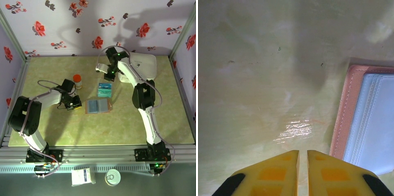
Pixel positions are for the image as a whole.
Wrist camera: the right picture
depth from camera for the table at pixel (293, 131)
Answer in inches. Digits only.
4.2
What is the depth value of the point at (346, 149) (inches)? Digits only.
4.9
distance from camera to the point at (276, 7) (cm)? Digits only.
7.6
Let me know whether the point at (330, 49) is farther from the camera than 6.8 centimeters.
yes
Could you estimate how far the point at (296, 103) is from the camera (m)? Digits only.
0.100
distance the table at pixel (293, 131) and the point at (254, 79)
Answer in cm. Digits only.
4.4
